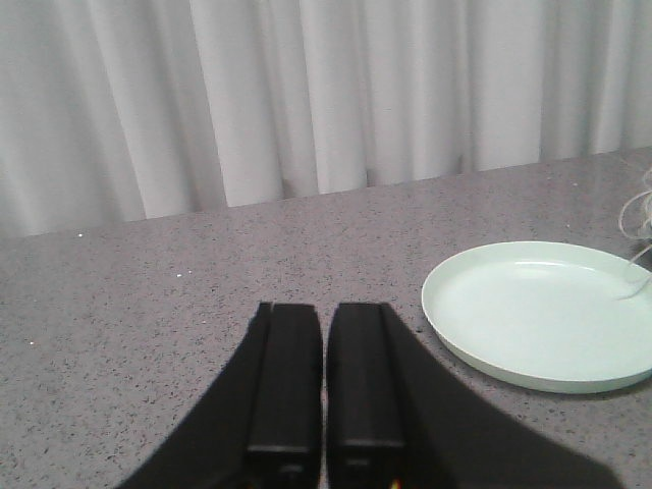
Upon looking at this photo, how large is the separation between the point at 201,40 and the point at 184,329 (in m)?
0.364

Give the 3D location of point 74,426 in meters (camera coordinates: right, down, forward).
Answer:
(-0.176, 0.143, 0.352)

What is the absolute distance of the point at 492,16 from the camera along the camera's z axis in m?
0.650

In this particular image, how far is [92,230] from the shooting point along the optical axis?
68.7 cm

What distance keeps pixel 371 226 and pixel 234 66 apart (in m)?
0.270

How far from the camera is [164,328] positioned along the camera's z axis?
1.473ft

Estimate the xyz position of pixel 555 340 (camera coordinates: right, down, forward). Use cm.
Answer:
(16.6, 8.6, 36.5)

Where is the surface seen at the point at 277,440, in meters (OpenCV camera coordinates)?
(-0.007, 0.031, 0.072)

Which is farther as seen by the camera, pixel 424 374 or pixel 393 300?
pixel 393 300

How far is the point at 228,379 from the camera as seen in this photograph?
0.083 meters

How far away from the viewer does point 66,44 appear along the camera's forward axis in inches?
24.74

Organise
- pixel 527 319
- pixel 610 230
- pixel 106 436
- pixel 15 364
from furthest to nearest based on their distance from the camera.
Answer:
pixel 610 230, pixel 15 364, pixel 527 319, pixel 106 436

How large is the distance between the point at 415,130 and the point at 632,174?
0.275m

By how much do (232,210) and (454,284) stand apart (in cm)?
35.9

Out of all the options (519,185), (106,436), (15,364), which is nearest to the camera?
(106,436)

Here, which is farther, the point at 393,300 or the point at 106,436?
the point at 393,300

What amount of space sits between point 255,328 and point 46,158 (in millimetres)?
688

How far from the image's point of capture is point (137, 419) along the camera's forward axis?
350 millimetres

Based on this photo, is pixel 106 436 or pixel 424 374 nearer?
pixel 424 374

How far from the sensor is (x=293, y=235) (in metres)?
0.591

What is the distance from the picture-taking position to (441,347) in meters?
0.376

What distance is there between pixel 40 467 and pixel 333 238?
34.4 centimetres

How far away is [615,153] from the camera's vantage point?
707mm
